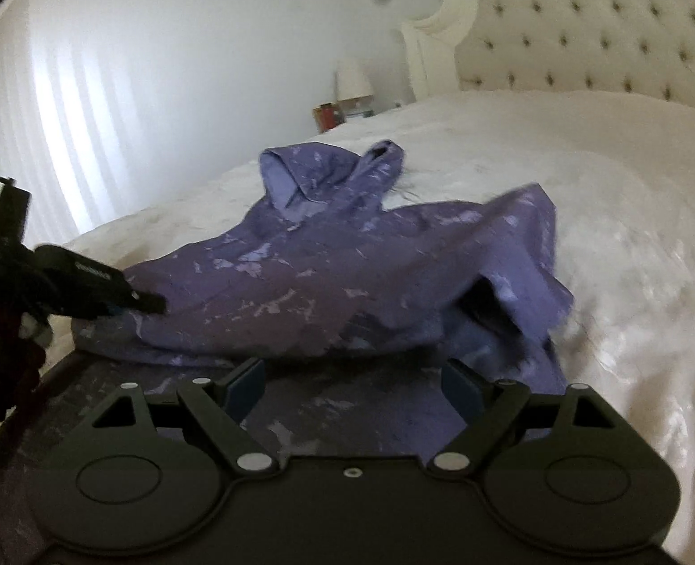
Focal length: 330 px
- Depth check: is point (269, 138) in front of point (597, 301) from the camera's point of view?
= No.
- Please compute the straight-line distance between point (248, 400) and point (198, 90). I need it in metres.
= 1.57
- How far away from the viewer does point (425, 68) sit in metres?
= 1.21
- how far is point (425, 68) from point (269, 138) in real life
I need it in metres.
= 0.81
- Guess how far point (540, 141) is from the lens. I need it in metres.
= 0.50
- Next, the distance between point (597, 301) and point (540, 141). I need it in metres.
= 0.46
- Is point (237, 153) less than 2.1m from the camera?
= Yes.
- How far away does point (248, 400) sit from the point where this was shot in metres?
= 0.11
